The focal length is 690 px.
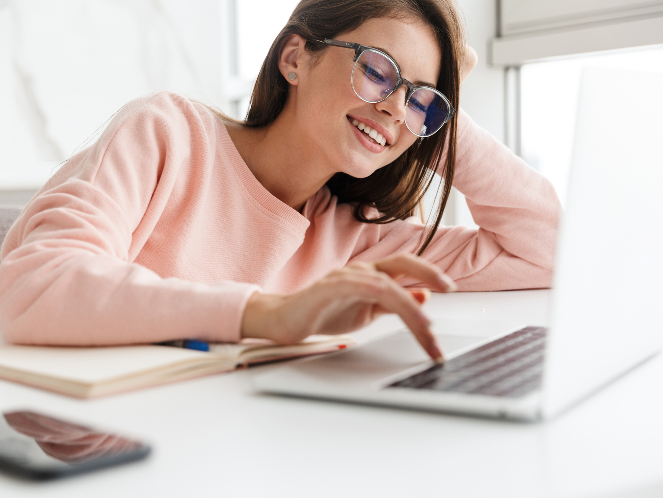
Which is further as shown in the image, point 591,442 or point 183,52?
point 183,52

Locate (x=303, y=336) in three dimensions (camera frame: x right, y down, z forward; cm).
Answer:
(-3, 8, 64)

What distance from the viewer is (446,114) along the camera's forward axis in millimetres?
1207

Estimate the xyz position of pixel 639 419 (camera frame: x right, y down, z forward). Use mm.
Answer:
(208, 115, 469)

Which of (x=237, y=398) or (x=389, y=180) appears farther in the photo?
(x=389, y=180)

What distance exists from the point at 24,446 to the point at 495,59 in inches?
78.7

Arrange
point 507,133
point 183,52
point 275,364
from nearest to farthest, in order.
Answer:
1. point 275,364
2. point 507,133
3. point 183,52

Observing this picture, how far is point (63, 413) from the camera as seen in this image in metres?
0.50

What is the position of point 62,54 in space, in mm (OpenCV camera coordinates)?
(-977, -706, 2503)

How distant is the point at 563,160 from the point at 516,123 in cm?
20

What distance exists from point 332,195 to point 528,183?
397 mm

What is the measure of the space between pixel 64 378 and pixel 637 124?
48 centimetres

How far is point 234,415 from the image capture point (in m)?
0.49

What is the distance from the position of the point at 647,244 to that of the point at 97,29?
2455 millimetres

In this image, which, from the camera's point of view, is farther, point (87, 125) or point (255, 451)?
point (87, 125)

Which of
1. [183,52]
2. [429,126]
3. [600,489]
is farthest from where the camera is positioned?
[183,52]

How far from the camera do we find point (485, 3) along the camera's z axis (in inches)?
83.9

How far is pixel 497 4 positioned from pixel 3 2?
166cm

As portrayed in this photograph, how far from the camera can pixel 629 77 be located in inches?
19.0

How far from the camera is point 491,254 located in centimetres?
135

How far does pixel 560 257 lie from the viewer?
0.41m

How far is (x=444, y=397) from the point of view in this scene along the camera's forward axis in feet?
1.54

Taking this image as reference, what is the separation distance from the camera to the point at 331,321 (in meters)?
0.64
